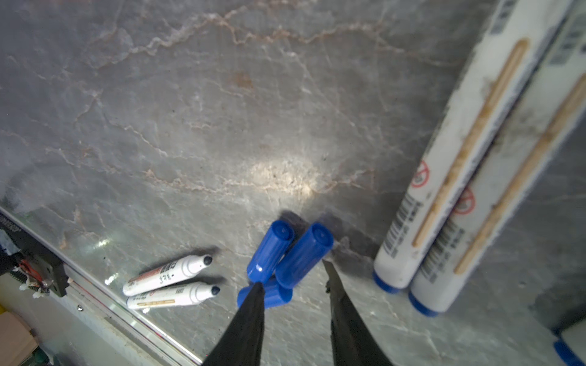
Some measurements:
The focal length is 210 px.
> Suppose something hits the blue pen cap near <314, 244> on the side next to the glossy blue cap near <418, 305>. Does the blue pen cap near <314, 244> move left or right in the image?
Left
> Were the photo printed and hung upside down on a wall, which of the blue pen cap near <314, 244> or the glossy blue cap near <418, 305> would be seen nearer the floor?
The blue pen cap
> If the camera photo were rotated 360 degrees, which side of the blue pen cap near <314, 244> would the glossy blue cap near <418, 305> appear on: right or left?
Right
